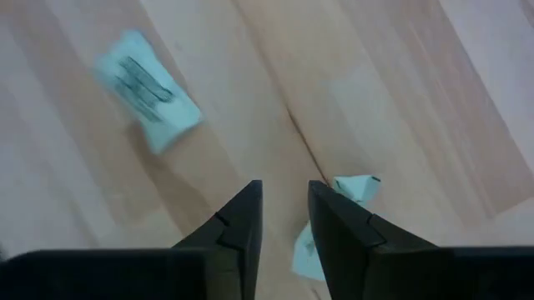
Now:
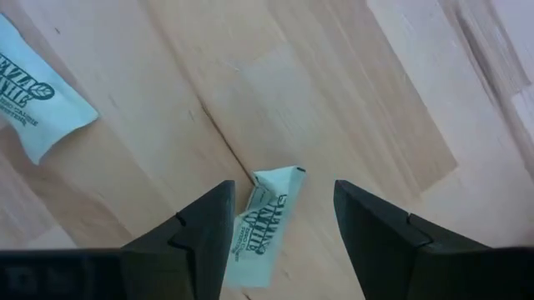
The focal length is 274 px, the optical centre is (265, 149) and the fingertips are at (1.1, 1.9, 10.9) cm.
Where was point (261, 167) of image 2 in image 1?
[340, 174]
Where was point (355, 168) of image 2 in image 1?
[428, 184]
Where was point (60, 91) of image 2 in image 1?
[177, 95]
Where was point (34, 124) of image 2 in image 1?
[158, 122]
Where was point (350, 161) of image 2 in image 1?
[423, 176]
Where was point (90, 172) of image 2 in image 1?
[193, 165]
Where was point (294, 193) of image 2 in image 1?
[368, 200]
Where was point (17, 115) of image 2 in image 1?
[146, 113]
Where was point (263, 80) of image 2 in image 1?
[346, 95]
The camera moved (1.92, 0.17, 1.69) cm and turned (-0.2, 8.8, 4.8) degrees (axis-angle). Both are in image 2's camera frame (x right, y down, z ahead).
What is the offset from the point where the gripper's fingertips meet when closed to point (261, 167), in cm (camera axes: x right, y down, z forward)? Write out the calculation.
Match in image 1: (340, 174)
Lens distortion: small
Corrected for the turn = (340, 174) rotated by (0.2, -8.8, -4.8) degrees = (298, 168)
Disparity in x = 298 - 261 = 37 px
Pixels from centre = 298 - 265 = 33 px
Depth = (focal length · move right - pixels from centre · move ahead) / disparity = (274 · 1.92 - 33 · 1.69) / 37 = (526.08 - 55.77) / 37 = 470.31 / 37 = 12.7 cm
Right of the camera = (x - centre x) · depth / focal length = (261 - 265) · 12.7 / 274 = -0.2 cm
Down from the camera = (y - centre y) · depth / focal length = (167 - 149) · 12.7 / 274 = 0.8 cm
From the fingertips = (right, down, depth) - fingertips = (-0.2, 0.8, 12.7) - (1.1, 1.9, 10.9) = (-1.3, -1.1, 1.8) cm
Between the fingers? no
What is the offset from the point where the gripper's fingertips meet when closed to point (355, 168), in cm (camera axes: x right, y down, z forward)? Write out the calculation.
Match in image 1: (428, 184)
Lens distortion: small, but there's too little parallax to triangulate reliably
Depth by eye ≈ 13.6 cm
Right of the camera = (x - centre x) · depth / focal length = (355 - 265) · 13.6 / 274 = 4.5 cm
Down from the camera = (y - centre y) · depth / focal length = (168 - 149) · 13.6 / 274 = 0.9 cm
From the fingertips = (right, down, depth) - fingertips = (4.5, 0.9, 13.6) - (1.1, 1.9, 10.9) = (3.4, -1.0, 2.7) cm
Between the fingers? no
